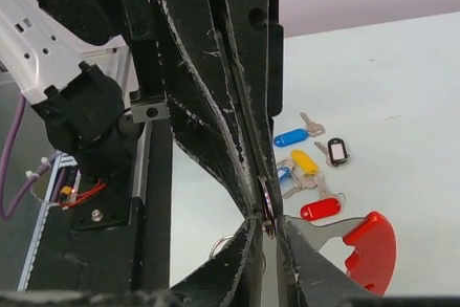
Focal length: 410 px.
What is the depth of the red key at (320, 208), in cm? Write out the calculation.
Actual span ≈ 4.9 cm
Edges: (300, 215), (341, 203)
Span in pixels = √((341 − 300)² + (215 − 203)²) = 43 px
Depth = focal length × actual span ÷ span in pixels = 410 × 4.9 ÷ 43 = 46.7 cm
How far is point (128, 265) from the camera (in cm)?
45.9
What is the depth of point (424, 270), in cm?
42.4
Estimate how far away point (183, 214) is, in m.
0.50
